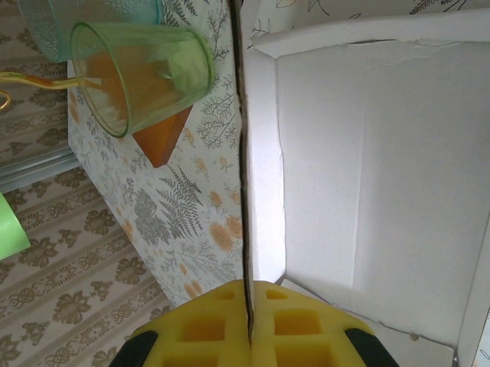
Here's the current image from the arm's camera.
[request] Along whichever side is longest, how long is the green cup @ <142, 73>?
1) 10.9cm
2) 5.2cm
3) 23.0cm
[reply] 1
